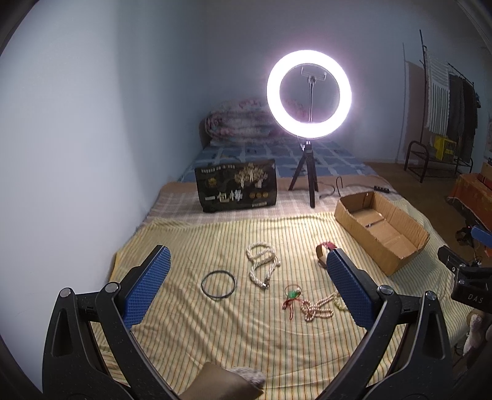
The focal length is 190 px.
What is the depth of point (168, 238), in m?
0.476
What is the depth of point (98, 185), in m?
0.355
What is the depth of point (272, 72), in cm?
40.9
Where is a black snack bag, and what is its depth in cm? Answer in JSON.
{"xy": [238, 185], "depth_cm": 56.4}
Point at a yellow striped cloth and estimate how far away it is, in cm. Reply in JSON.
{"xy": [187, 330], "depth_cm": 26.1}
